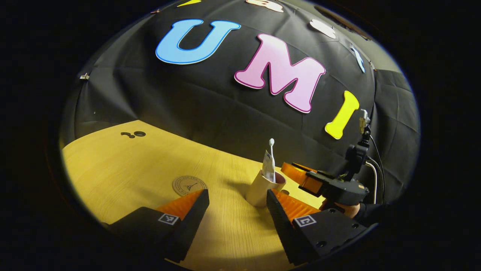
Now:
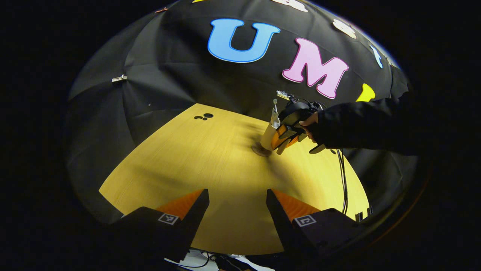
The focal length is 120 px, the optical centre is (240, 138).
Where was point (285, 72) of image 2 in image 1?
[238, 74]
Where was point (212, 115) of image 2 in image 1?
[144, 134]
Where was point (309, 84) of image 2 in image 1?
[274, 92]
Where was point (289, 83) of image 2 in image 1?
[244, 90]
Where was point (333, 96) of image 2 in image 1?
[307, 109]
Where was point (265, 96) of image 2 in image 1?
[212, 112]
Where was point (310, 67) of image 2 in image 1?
[275, 68]
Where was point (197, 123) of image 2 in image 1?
[121, 140]
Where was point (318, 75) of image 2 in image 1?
[286, 79]
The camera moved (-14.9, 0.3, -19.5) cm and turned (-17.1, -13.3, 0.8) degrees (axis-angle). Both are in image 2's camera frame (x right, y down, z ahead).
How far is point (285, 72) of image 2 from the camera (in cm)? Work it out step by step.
Same point in image 1: (238, 74)
Lens distortion: too large to triangulate
Depth by eye ≈ 48.2 cm
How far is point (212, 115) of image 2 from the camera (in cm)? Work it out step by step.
Same point in image 1: (144, 134)
Lens distortion: too large to triangulate
Depth by eye ≈ 63.1 cm
